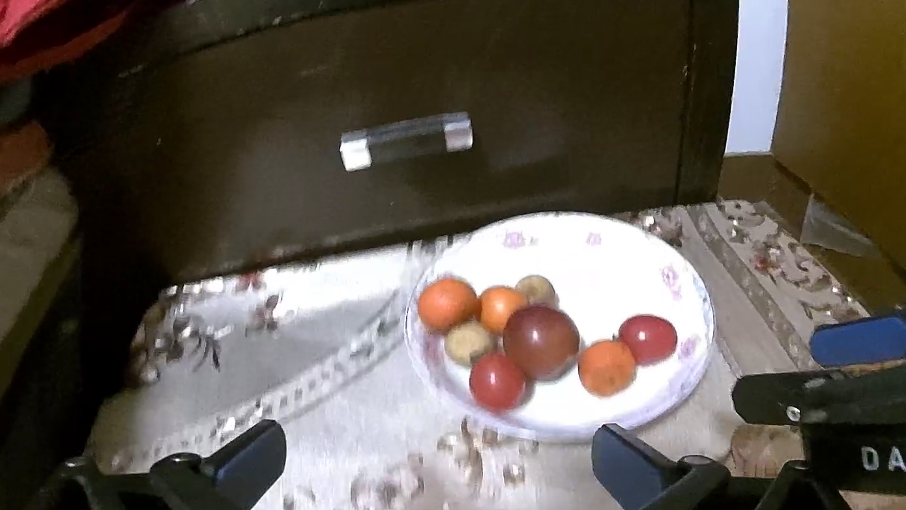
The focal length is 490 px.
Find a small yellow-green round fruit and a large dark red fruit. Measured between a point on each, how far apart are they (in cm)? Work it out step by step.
Small yellow-green round fruit: at (467, 343), depth ≈ 25.7 cm
Large dark red fruit: at (540, 336), depth ≈ 23.8 cm
Gap across the image ≈ 3.5 cm
Depth gap = 25.7 − 23.8 = 1.9 cm
Straight-line distance = √(gap across the image² + depth gap²) = √(3.5² + 1.9²) = 4.0 cm
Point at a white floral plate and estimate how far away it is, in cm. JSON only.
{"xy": [609, 272], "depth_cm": 30.7}
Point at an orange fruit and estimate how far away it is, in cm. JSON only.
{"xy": [605, 363], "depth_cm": 23.2}
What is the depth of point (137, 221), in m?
0.33
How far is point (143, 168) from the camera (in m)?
0.30
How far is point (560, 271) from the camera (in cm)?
31.9
